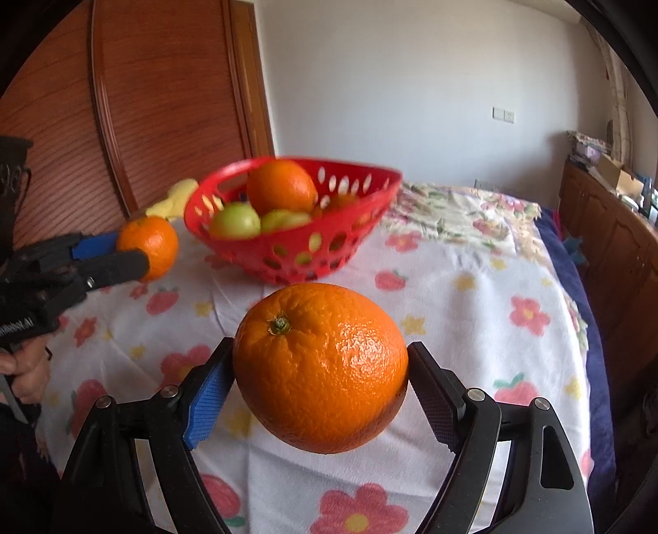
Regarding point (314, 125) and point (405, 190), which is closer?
point (405, 190)

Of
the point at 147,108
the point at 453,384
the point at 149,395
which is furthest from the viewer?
the point at 147,108

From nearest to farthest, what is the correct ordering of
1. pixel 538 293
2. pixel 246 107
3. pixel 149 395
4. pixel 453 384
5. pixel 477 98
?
1. pixel 453 384
2. pixel 149 395
3. pixel 538 293
4. pixel 246 107
5. pixel 477 98

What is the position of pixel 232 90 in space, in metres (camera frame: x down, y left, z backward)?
(-0.878, 0.437, -0.937)

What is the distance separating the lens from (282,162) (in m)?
0.29

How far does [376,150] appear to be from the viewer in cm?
182.0

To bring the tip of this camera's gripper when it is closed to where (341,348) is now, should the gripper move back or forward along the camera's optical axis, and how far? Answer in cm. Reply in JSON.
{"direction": "back", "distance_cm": 5.0}

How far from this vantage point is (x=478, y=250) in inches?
11.09

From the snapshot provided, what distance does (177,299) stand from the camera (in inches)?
10.41

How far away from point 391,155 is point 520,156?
1.05 meters

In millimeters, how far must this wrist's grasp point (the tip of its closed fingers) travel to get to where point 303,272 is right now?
111

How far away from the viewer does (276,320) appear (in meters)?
0.09

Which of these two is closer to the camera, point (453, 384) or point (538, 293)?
point (453, 384)

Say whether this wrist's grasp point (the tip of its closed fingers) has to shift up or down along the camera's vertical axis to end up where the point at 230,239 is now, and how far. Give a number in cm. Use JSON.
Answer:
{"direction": "up", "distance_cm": 6.0}

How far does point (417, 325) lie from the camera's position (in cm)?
20.8

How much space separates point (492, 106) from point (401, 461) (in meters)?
2.02

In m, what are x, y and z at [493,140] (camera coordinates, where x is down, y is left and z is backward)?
(-0.952, -1.238, -1.343)

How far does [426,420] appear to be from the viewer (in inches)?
5.53

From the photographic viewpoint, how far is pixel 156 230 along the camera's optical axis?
0.13 meters

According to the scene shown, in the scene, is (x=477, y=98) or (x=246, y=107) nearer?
(x=246, y=107)

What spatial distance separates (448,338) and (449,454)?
0.329ft

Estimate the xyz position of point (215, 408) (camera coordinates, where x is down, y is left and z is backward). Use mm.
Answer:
(52, 40, -80)

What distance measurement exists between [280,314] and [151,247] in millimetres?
94

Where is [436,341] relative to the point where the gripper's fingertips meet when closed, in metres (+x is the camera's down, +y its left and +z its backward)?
(0.022, -0.094, -0.062)

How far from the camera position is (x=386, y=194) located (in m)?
0.18

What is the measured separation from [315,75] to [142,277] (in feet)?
7.04

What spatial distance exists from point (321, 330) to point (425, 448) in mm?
125
